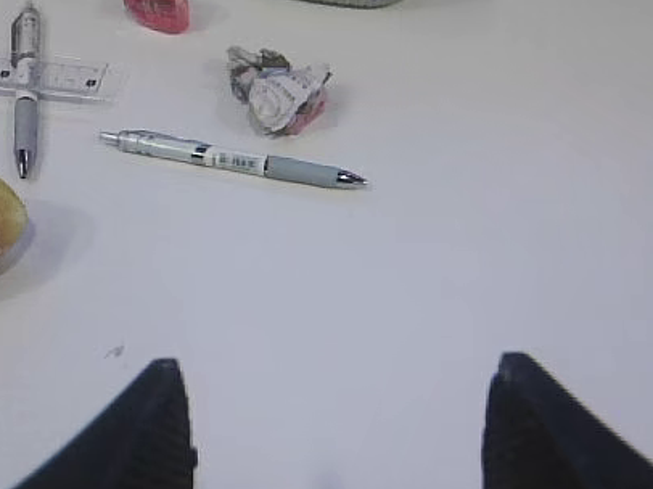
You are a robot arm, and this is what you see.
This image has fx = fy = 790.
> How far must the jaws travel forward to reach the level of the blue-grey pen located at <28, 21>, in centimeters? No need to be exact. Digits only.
40
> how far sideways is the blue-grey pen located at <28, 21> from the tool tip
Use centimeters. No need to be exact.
left: 18
